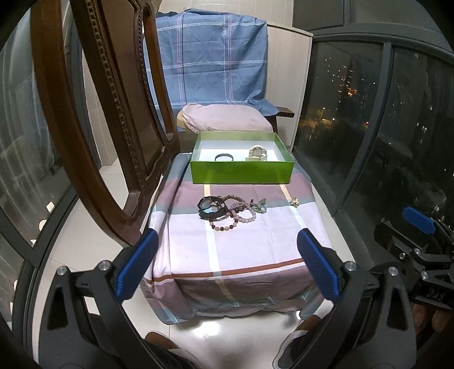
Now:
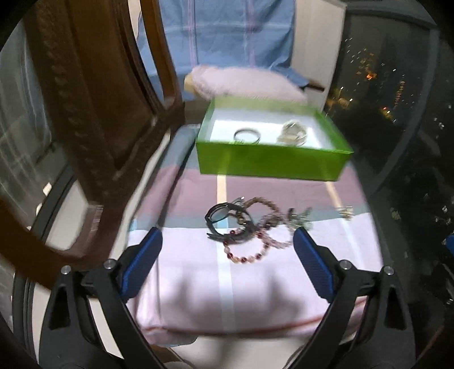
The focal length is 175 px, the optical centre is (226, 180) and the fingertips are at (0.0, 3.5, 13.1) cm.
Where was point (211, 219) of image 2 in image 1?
[201, 207]
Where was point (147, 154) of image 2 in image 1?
[160, 169]
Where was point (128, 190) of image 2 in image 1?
[152, 188]
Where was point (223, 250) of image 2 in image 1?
[209, 224]
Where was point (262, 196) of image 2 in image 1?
[233, 194]
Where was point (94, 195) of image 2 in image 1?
[137, 185]
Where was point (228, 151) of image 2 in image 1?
[211, 168]
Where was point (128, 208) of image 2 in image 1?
[151, 198]
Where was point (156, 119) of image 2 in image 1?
[164, 147]
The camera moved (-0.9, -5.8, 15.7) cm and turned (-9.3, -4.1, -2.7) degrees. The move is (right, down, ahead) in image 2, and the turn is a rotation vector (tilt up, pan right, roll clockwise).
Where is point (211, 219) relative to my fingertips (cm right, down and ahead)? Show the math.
In image 1: (201, 207)
Lens distortion: small
With the camera's turn undone = (201, 207) rotated by (9.3, 4.1, 2.7) degrees = (213, 177)
Parallax in y = 177 - 219 = -42 px
Pixels from centre = 177 - 180 = -3 px
Depth = (focal length × move down - pixels from centre × move ahead) / parallax = (175 × (-5.8) - (-3) × 15.7) / (-42) = (-1015 - (-47.1)) / (-42) = -967.9 / (-42) = 23.0 cm
Right of the camera ≈ -2.2 cm
Down from the camera ≈ 5.3 cm
Offset = (right, down, depth) - fingertips = (-2.2, 5.3, 23.0) - (0.0, 3.5, 13.1) = (-2.2, 1.8, 9.9) cm
Between the fingers? no
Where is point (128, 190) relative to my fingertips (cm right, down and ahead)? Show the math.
In image 1: (152, 188)
Lens distortion: too large to triangulate
Depth by eye ≈ 18.8 cm
Right of the camera ≈ -11.9 cm
Down from the camera ≈ 1.3 cm
Offset = (right, down, depth) - fingertips = (-11.9, 1.3, 18.8) - (0.0, 3.5, 13.1) = (-11.9, -2.2, 5.7) cm
Between the fingers? no
